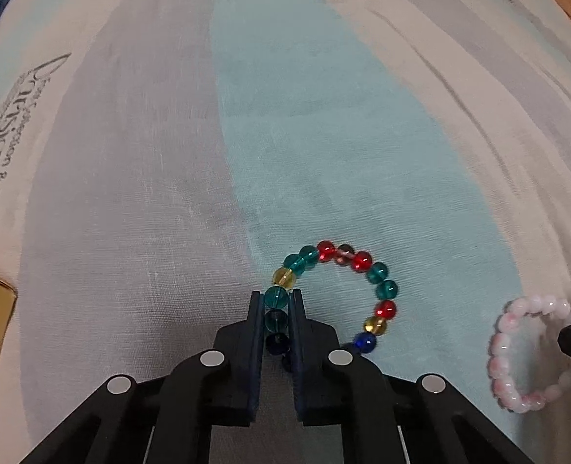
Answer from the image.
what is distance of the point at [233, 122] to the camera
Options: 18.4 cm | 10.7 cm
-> 18.4 cm
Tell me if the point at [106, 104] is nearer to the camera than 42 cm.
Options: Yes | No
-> Yes
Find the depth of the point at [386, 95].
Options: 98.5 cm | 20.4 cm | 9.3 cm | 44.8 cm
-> 20.4 cm
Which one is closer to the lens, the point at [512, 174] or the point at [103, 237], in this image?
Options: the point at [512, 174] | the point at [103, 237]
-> the point at [103, 237]
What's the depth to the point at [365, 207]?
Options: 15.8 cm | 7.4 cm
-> 15.8 cm
